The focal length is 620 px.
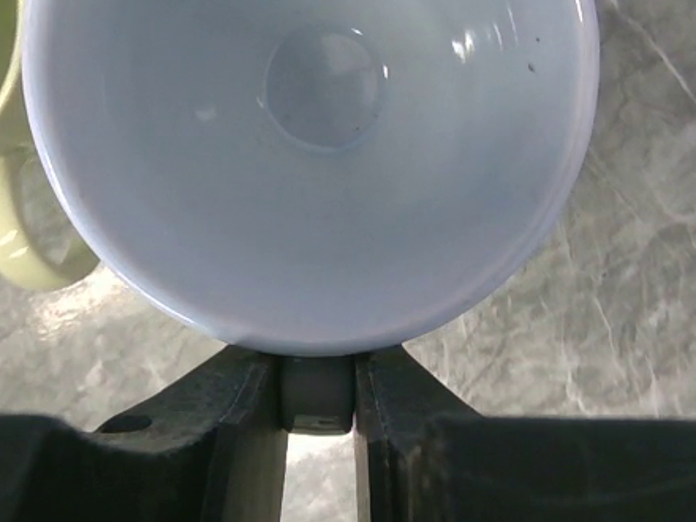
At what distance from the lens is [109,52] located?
0.097 meters

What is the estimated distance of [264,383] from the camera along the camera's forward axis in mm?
98

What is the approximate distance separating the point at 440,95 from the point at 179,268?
0.055 m

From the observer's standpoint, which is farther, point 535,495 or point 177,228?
point 177,228

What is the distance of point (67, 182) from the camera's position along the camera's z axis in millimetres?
93

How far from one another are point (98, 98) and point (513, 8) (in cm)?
6.7

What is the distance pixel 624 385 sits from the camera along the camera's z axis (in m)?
0.228

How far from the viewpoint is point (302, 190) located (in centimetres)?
11.9

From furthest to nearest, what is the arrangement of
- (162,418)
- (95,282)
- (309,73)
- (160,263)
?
(95,282), (309,73), (160,263), (162,418)

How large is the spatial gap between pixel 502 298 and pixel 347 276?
136mm

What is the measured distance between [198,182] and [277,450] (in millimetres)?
52

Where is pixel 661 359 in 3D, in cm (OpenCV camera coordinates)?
(11.3, 3.5, 22.4)

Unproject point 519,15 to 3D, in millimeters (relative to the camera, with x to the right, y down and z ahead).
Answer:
(27, -38, 95)

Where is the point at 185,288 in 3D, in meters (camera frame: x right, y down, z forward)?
(-0.026, 0.004, 0.098)

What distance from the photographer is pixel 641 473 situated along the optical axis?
34 mm

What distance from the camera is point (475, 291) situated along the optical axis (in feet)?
0.314

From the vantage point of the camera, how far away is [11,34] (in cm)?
22.7

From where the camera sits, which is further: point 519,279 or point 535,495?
point 519,279

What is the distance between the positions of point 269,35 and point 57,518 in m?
0.101

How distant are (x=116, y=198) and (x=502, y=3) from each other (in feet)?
0.224

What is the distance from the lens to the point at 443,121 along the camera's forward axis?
112 millimetres

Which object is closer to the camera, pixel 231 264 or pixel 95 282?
pixel 231 264

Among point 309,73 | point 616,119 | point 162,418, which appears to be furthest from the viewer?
point 616,119
